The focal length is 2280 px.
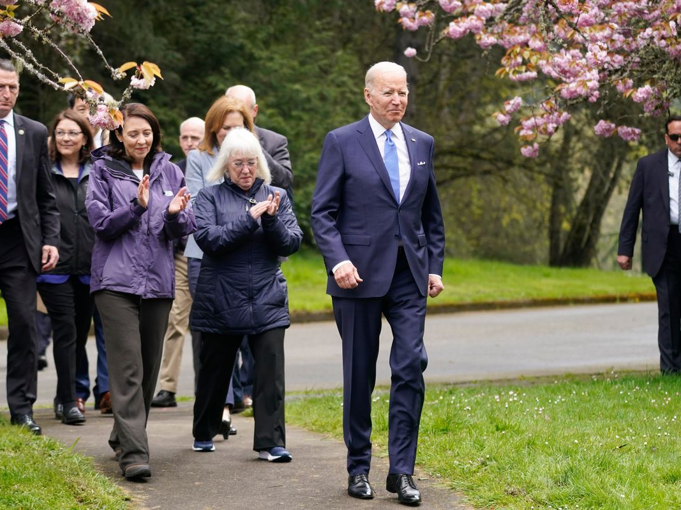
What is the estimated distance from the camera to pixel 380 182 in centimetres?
1192

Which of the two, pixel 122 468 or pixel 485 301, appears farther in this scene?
pixel 485 301

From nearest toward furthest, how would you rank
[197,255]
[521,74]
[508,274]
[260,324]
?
[260,324]
[197,255]
[521,74]
[508,274]

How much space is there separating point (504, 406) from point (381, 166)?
14.3ft

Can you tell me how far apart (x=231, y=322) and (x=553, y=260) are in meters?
49.2

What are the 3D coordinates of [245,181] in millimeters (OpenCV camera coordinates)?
(-581, -450, 13964)

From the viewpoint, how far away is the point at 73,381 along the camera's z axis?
16.8 meters

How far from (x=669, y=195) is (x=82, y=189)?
5.09 metres

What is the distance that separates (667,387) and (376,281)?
245 inches

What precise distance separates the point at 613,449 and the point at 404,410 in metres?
1.78

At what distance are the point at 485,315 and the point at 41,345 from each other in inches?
531

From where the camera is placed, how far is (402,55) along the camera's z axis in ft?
161

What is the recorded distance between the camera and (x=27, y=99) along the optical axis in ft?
141

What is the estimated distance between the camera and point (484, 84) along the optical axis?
2159 inches

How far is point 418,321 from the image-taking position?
1185cm

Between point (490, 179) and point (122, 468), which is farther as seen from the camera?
point (490, 179)

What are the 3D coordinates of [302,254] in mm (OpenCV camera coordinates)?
(-801, -20, 47817)

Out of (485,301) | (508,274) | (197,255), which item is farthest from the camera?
(508,274)

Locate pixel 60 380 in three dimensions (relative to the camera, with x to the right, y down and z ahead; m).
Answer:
(-2.05, 0.92, 16.74)

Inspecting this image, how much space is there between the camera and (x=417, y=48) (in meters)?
48.4

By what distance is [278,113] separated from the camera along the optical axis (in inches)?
1811

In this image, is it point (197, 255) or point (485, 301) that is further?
point (485, 301)

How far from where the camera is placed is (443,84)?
55895 mm
